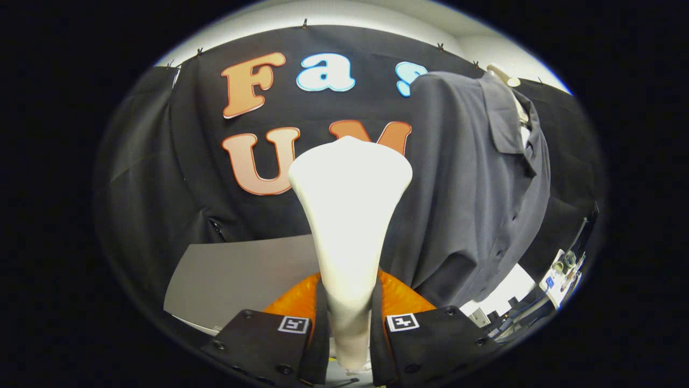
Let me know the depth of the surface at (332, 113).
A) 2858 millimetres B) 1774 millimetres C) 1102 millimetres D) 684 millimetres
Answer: D
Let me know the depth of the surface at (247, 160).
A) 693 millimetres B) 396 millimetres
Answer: A
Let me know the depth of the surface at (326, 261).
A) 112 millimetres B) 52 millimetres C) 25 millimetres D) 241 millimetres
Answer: A
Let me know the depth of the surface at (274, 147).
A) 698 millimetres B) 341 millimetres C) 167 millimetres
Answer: A
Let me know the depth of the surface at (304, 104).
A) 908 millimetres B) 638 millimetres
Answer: B
